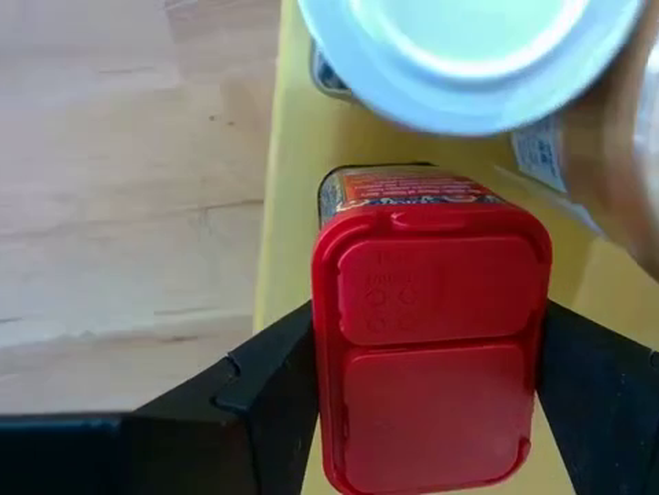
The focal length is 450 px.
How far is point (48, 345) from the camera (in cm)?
19.3
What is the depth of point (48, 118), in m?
0.162
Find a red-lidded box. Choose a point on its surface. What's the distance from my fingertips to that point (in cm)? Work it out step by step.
Where the fingertips would meet: pixel (435, 319), depth ≈ 10.9 cm
Red-lidded box: pixel (433, 253), depth ≈ 8.1 cm
Ahead = object depth − fingertip depth = 8.1 − 10.9 = -2.8 cm
Right of the fingertips ≈ -0.3 cm
Down from the fingertips ≈ -1.7 cm
Distance = √(ahead² + right² + down²) = √((-2.8)² + (-0.3)² + (-1.7)²) = 3.3 cm
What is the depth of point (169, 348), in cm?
19.3
